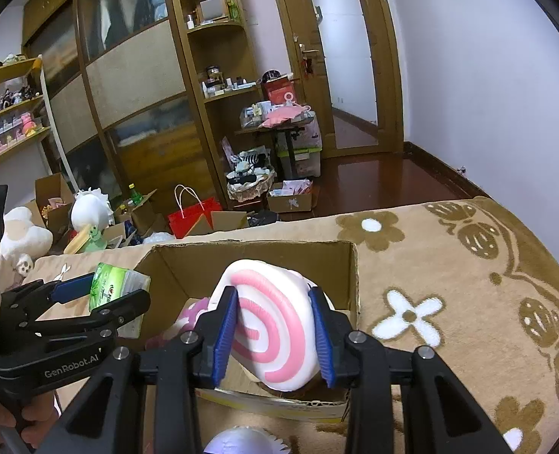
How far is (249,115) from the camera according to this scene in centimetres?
120.6

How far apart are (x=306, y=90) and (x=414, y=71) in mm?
927

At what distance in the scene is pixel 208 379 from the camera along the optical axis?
0.200 ft

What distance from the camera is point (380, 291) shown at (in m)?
0.275

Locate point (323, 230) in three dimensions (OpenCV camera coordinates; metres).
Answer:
(0.077, 0.005, 0.402)

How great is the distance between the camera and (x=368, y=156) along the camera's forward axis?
190.6 centimetres

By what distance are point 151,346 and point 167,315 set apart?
0.202ft

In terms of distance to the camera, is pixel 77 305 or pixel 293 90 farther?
pixel 293 90

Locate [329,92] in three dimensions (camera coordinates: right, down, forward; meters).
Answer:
(0.397, -1.054, 1.595)

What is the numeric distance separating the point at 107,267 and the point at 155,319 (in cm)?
13.3

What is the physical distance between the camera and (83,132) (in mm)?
1076

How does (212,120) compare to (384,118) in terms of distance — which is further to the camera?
(384,118)

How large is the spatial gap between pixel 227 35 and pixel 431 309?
5.226 feet

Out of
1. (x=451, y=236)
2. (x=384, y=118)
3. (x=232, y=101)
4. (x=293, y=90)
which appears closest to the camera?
(x=451, y=236)

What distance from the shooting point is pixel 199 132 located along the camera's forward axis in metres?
1.176

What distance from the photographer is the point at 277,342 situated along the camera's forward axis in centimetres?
10.1

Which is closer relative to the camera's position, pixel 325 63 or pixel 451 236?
pixel 451 236

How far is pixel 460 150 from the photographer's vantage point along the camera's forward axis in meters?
1.144

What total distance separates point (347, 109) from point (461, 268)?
6.015 feet

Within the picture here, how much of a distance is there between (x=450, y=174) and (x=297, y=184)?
112.0 centimetres

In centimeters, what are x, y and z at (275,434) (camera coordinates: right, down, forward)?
(-0.2, 20.1, 16.1)

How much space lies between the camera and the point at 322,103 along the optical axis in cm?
164.4

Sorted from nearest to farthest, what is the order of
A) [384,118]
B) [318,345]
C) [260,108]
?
[318,345], [260,108], [384,118]
